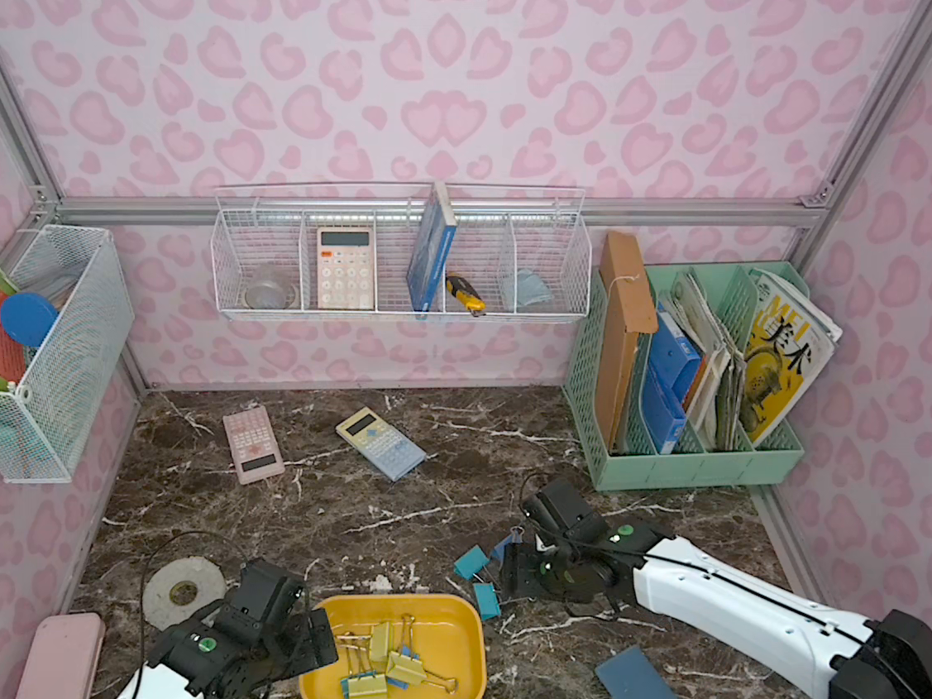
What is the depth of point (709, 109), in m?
0.88
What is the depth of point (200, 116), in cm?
88.3
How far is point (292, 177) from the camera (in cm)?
95.4
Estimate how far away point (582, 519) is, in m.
0.67
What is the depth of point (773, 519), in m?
1.06
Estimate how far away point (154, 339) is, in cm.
118.9
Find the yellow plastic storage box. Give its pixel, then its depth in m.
(393, 663), 0.843 m
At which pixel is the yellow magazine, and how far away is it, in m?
(791, 344), 0.992 m
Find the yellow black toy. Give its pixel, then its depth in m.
(467, 295), 0.950 m
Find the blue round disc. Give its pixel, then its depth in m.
(26, 316), 0.773 m
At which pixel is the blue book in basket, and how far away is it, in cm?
(430, 256), 90.5 cm
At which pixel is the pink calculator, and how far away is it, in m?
(251, 441), 1.131 m
